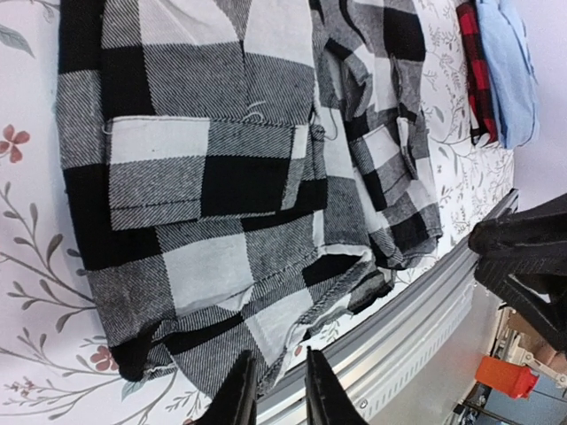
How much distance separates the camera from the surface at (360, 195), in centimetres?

16.0

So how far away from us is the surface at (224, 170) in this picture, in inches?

4.9

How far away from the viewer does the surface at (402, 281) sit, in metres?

0.253

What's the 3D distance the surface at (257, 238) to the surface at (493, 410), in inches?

242.3

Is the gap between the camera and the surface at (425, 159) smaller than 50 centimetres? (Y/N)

Y

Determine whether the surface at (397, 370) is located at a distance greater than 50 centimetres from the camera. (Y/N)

N

